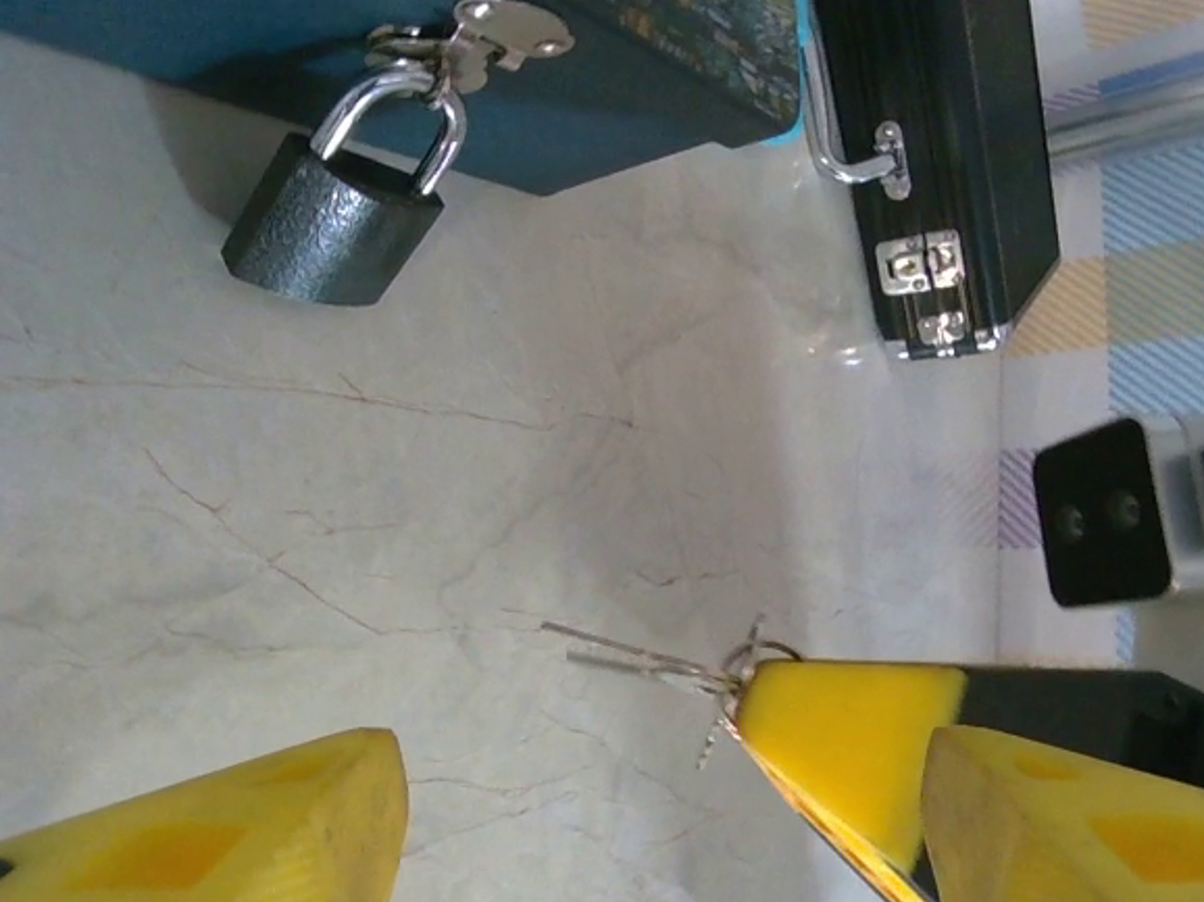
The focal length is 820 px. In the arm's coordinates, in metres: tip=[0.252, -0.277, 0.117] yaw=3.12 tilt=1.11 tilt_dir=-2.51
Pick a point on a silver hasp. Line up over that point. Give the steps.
Silver hasp: at (496, 34)
Going straight down, the gripper lands at: (190, 698)
Error right in the image ≈ 0.008 m
Error up in the image ≈ 0.107 m
Image right, in the arm's axes = (cos(yaw), sin(yaw)) = (cos(3.12), sin(3.12)) = (-1.000, 0.022)
Image up, in the arm's axes = (-sin(yaw), cos(yaw)) = (-0.022, -1.000)
Move = error right * image right + error up * image up = 0.008 * (-1.000, 0.022) + 0.107 * (-0.022, -1.000) = (-0.010, -0.107) m
Goal = tip + move = (0.252, -0.277) + (-0.010, -0.107) = (0.242, -0.384) m
Length of the move = sqrt((-0.010)^2 + (-0.107)^2) = 0.107 m
Lined up to begin with (within 0.02 m)? 0.107 >= 0.02, so no
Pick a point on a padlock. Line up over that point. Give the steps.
Padlock: at (334, 215)
Going straight down, the gripper lands at: (190, 698)
Error right in the image ≈ 0.006 m
Error up in the image ≈ 0.086 m
Image right, in the arm's axes = (cos(yaw), sin(yaw)) = (cos(3.12), sin(3.12)) = (-1.000, 0.022)
Image up, in the arm's axes = (-sin(yaw), cos(yaw)) = (-0.022, -1.000)
Move = error right * image right + error up * image up = 0.006 * (-1.000, 0.022) + 0.086 * (-0.022, -1.000) = (-0.008, -0.086) m
Goal = tip + move = (0.252, -0.277) + (-0.008, -0.086) = (0.244, -0.363) m
Length of the move = sqrt((-0.008)^2 + (-0.086)^2) = 0.086 m
Lined up to begin with (within 0.02 m)? 0.086 >= 0.02, so no
